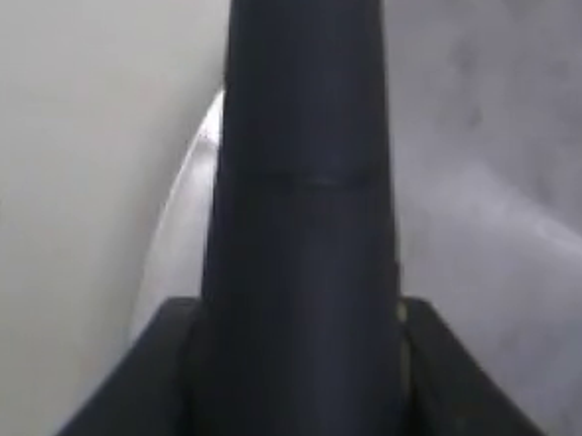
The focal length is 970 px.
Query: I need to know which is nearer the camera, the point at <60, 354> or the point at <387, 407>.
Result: The point at <387, 407>
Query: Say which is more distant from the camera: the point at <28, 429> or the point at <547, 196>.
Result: The point at <28, 429>
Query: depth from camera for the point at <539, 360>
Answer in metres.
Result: 0.214 m
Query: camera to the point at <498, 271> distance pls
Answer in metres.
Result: 0.227 m
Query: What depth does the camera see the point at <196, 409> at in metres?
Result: 0.091 m
